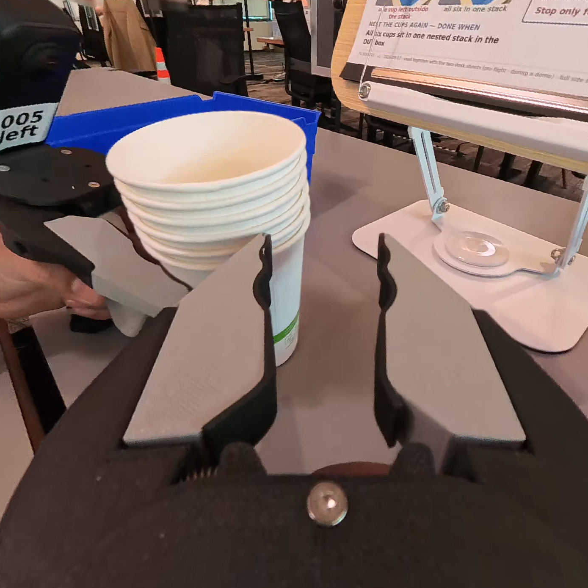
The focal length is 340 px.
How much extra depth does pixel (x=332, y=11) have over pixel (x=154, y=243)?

21.9 inches

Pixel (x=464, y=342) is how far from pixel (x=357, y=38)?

12.4 inches

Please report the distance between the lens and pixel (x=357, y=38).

11.1 inches

